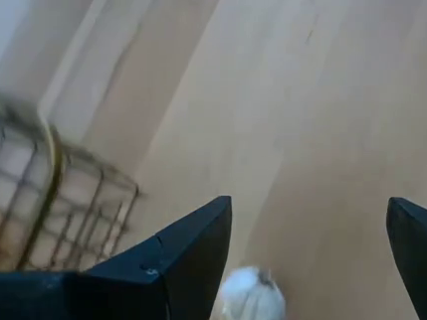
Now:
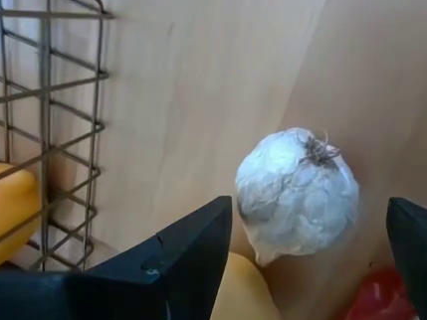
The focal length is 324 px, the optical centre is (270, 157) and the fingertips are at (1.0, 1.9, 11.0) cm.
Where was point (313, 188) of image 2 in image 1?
[262, 298]
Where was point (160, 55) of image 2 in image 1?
[169, 219]
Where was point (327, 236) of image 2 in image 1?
out of view
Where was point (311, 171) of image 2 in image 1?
[261, 288]
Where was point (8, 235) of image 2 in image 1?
out of view
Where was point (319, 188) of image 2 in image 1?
[265, 298]
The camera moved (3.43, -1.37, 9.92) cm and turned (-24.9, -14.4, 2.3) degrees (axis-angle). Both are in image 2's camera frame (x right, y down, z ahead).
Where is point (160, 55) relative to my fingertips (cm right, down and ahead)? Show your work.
Same point in image 1: (169, 219)
Lens distortion: small
Corrected for the turn = (169, 219) rotated by (24.9, 14.4, -2.3) degrees = (254, 78)
Shift in x = 254 - 160 = 94 px
Pixels from centre = 254 - 270 = -16 px
Depth = (focal length * move right - pixels from centre * move ahead) / shift = (324 * 3.43 - (-16) * 9.92) / 94 = (1111.32 - (-158.72)) / 94 = 1270.04 / 94 = 13.5 cm
Right of the camera = (x - centre x) * depth / focal length = (160 - 270) * 13.5 / 324 = -4.6 cm
Down from the camera = (y - centre y) * depth / focal length = (55 - 157) * 13.5 / 324 = -4.2 cm
Offset = (right, down, depth) - fingertips = (-4.6, -4.2, 13.5) - (1.0, 1.9, 11.0) = (-5.6, -6.1, 2.5) cm
Between the fingers? no
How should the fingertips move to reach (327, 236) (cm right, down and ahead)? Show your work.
Same point in image 1: out of view, so can't triangulate
Depth by eye ~ 10.9 cm
Right of the camera = (x - centre x) * depth / focal length = (327 - 270) * 10.9 / 324 = 1.9 cm
Down from the camera = (y - centre y) * depth / focal length = (236 - 157) * 10.9 / 324 = 2.7 cm
Offset = (right, down, depth) - fingertips = (1.9, 2.7, 10.9) - (1.0, 1.9, 11.0) = (0.9, 0.8, -0.1) cm
Between the fingers? yes
